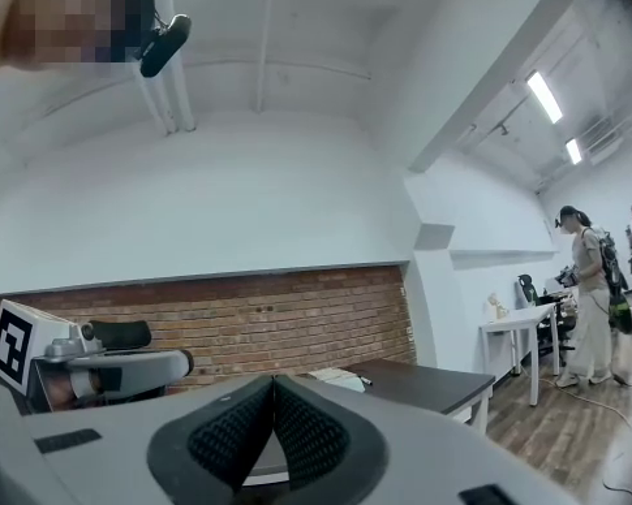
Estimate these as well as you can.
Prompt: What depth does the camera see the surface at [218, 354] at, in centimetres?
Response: 98.5 centimetres.

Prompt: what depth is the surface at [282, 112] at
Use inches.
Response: 70.7 inches.

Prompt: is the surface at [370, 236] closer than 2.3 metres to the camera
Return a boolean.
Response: True

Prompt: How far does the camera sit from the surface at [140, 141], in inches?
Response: 49.5 inches.

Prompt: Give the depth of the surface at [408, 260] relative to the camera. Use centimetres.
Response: 148.0 centimetres.

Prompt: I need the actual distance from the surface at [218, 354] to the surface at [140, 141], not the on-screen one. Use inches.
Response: 78.0 inches.

